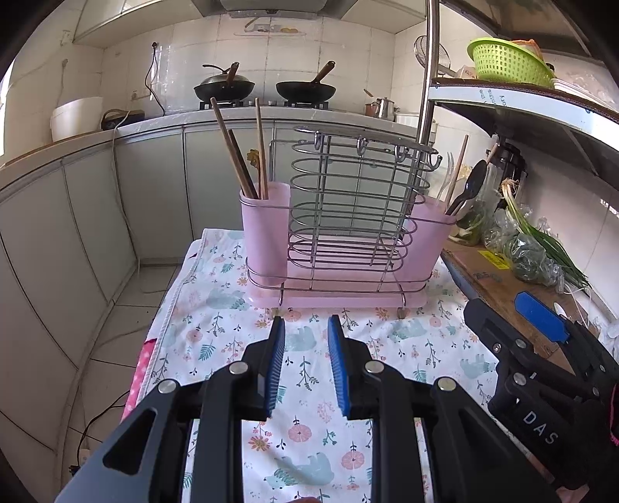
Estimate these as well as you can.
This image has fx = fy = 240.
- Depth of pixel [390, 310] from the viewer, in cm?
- Close to 35.3 cm.
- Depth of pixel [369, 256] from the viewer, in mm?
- It's roughly 380 mm from the lens.
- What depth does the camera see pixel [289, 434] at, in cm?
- It's 19.2 cm away.
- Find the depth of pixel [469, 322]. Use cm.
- Looks like 11.7 cm.
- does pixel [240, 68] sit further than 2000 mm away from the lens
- no
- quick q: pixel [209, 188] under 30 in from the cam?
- no
